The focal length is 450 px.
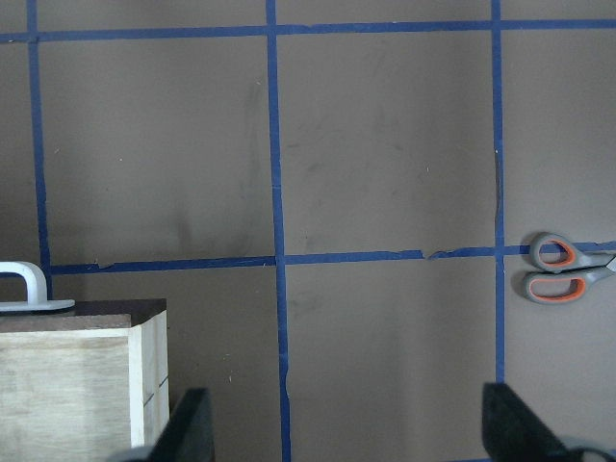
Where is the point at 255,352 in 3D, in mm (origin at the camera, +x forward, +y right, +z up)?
(481, -58, -129)

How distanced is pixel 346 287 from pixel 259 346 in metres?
0.11

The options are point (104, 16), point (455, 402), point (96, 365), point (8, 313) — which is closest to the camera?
point (8, 313)

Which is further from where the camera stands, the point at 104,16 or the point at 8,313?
the point at 104,16

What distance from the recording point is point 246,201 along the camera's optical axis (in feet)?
1.54

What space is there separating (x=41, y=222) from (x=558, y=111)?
0.56m

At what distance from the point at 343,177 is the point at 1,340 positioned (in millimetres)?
336

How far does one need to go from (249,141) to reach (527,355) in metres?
0.38

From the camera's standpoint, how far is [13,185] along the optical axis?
0.46 metres

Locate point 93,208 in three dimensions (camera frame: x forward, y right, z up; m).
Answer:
(0.464, -0.224, 0.025)

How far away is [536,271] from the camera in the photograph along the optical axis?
1.606ft

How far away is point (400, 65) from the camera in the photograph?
46.9cm

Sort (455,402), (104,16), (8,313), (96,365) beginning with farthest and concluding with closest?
(455,402) > (104,16) > (96,365) > (8,313)

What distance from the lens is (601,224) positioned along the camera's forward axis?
1.604 feet

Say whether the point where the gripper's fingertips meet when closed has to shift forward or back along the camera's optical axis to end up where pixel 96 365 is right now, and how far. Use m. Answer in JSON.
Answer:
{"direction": "forward", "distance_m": 0.191}

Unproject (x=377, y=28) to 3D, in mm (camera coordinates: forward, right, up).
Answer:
(466, 71, 213)

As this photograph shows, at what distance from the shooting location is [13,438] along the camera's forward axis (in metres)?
0.35

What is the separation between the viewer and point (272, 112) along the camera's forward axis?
46.6 centimetres

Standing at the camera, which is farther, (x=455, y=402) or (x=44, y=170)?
(x=455, y=402)

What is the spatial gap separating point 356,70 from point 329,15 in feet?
0.20

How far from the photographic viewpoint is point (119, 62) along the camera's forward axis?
1.498ft

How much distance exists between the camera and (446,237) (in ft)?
1.58

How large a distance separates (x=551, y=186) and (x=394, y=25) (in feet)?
0.79

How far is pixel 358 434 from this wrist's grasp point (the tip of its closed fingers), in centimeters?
37.2

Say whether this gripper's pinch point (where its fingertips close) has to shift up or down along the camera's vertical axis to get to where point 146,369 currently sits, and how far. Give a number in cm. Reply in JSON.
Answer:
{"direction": "down", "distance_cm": 3.8}

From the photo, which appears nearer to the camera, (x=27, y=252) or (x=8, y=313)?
(x=8, y=313)

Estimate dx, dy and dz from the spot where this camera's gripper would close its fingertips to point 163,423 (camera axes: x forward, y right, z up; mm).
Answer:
(186, -126, -91)
